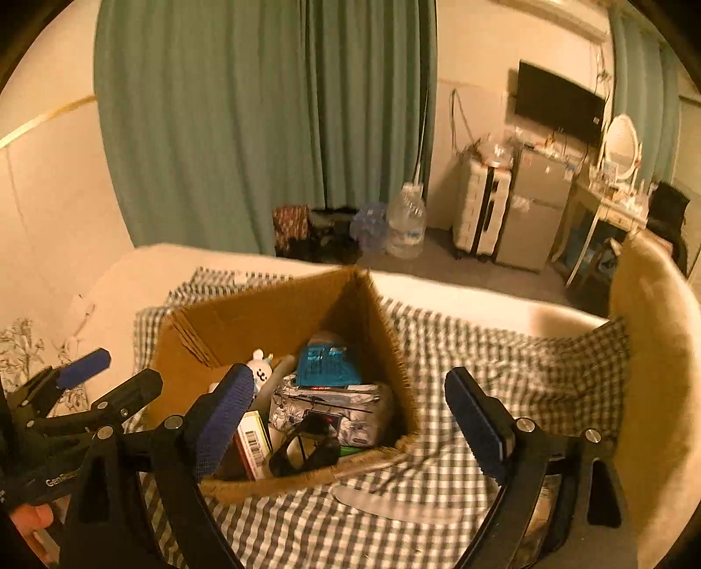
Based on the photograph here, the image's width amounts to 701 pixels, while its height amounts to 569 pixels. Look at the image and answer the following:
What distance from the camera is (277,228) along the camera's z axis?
1.706 meters

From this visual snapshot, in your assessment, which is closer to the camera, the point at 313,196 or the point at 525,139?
the point at 525,139

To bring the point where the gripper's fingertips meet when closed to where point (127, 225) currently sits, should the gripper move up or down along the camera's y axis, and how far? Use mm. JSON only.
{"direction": "up", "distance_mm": 263}

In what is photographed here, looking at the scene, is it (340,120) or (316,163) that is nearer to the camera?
(340,120)

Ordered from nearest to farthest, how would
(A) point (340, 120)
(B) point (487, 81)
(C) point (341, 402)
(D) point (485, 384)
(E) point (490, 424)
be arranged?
(E) point (490, 424) → (C) point (341, 402) → (D) point (485, 384) → (B) point (487, 81) → (A) point (340, 120)

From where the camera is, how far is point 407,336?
420 mm

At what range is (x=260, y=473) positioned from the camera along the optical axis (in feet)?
0.663

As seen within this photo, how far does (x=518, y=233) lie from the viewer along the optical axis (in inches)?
56.83

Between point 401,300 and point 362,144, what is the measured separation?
5.745 feet

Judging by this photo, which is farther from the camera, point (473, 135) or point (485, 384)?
point (473, 135)

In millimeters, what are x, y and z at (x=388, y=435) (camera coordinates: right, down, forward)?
(39, 142, 243)

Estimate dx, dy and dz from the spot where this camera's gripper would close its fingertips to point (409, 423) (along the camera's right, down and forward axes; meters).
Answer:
(0.051, 0.077, 0.084)

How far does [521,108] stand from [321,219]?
169.2cm

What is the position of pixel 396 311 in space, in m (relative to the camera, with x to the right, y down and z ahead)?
(0.081, 0.032, 0.467)

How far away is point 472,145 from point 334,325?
178.3 centimetres

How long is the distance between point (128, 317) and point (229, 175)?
0.911 m

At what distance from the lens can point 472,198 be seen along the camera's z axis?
1.413 meters

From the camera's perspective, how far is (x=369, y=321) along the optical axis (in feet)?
1.134

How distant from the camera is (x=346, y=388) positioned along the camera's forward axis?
0.259 meters

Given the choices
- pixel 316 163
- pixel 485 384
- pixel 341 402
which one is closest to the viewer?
pixel 341 402

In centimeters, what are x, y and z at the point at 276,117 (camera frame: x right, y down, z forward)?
(-46.8, -111.0, 140.6)

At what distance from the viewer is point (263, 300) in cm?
33.6

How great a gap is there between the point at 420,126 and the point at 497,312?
1690 mm

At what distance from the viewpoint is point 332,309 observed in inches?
14.78

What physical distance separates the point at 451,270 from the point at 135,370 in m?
1.647

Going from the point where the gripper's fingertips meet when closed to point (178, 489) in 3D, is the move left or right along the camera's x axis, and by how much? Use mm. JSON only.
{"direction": "left", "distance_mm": 47}

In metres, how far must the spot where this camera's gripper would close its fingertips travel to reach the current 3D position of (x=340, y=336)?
0.244
